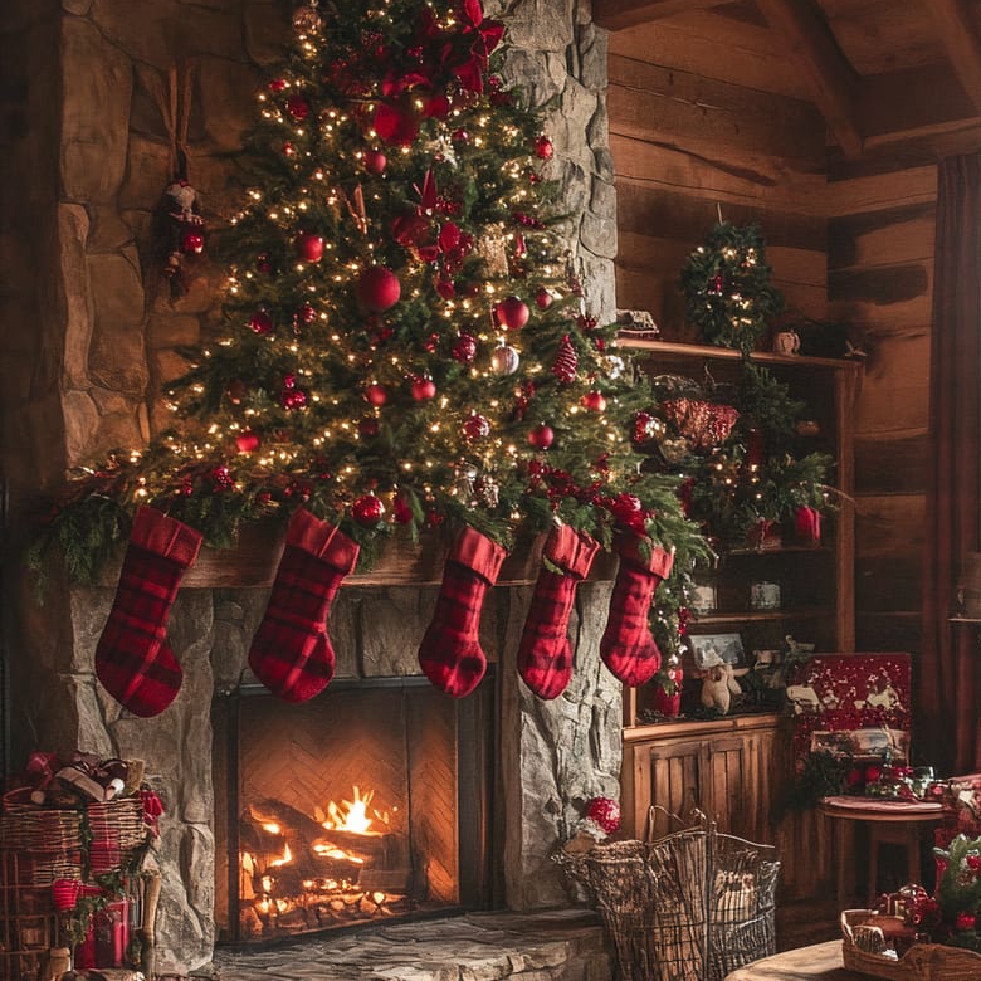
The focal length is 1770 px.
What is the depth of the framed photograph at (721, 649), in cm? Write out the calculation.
Edges: (690, 652), (744, 649)
True size ≈ 20.2 cm
Size in pixels = √((744 − 690)² + (652 − 649)²) = 54 px
Distance = focal length × true size ÷ size in pixels = 1770 × 20.2 ÷ 54 = 662.1 cm
